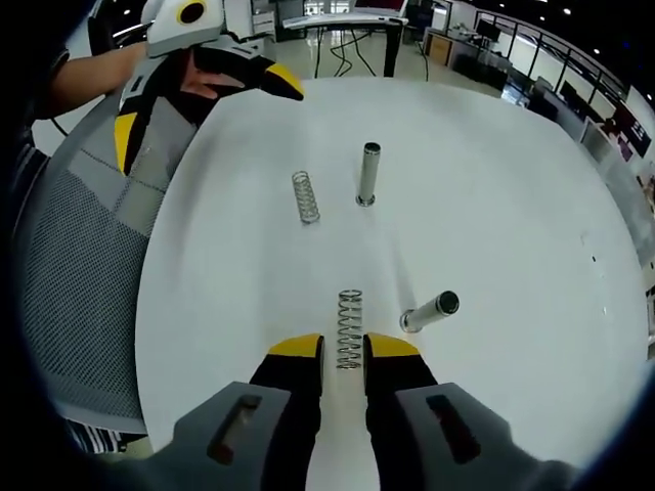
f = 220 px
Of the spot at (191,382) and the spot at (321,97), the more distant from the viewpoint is the spot at (321,97).
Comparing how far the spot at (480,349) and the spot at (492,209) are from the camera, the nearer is the spot at (480,349).
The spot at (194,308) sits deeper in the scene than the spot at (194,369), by 2.4 cm.
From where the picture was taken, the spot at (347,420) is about 10.2 cm away.
